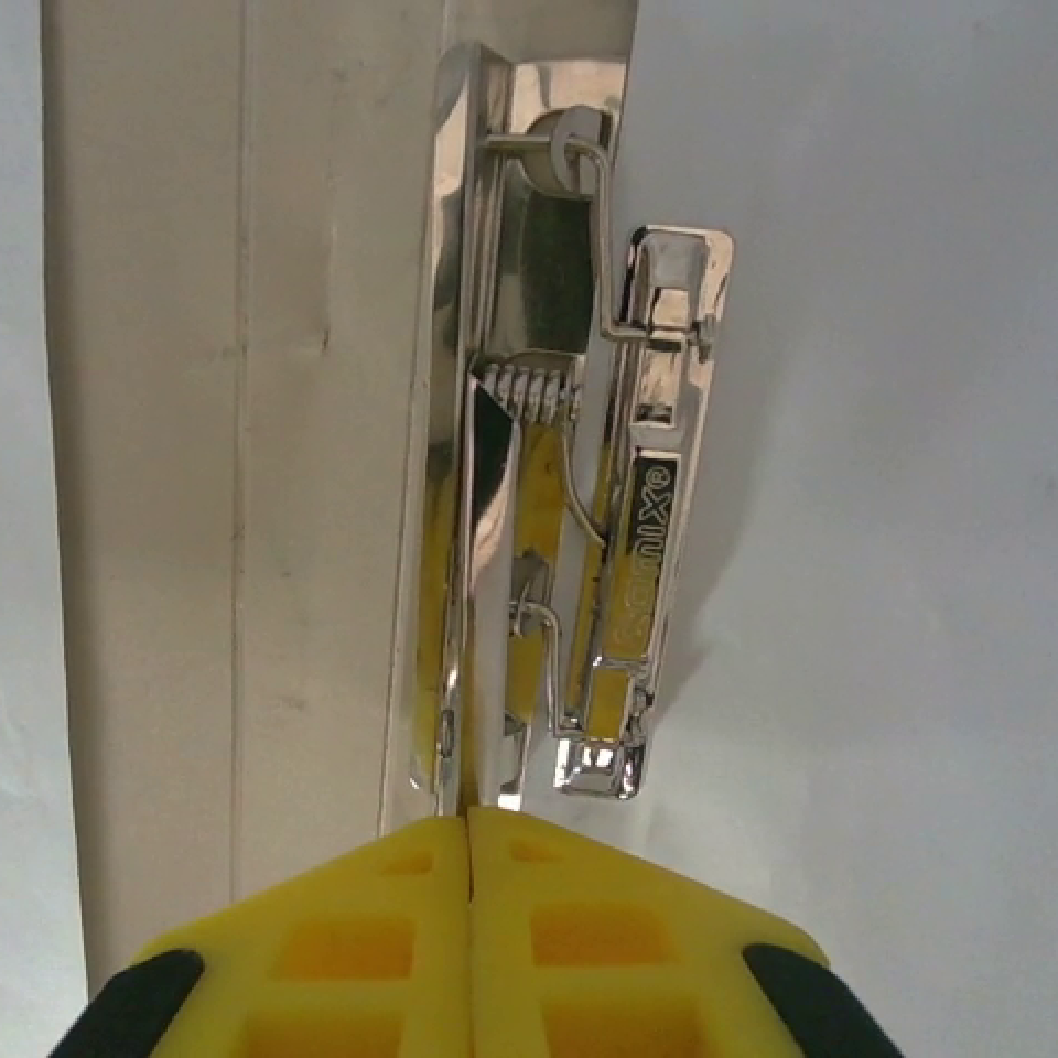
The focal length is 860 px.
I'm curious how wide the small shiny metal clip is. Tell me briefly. 2.9 cm, roughly.
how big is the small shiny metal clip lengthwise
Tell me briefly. 7.4 cm end to end.
